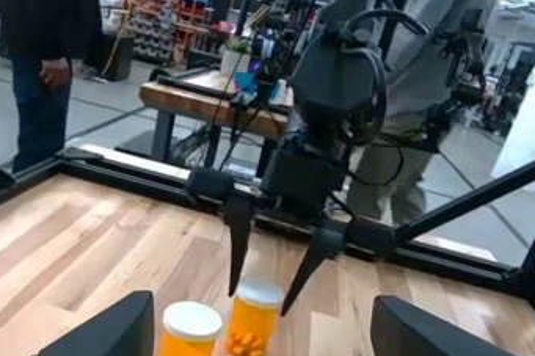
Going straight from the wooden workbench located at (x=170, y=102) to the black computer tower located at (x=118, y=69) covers 342.7 cm.
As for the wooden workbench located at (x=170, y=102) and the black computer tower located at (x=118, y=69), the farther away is the black computer tower.
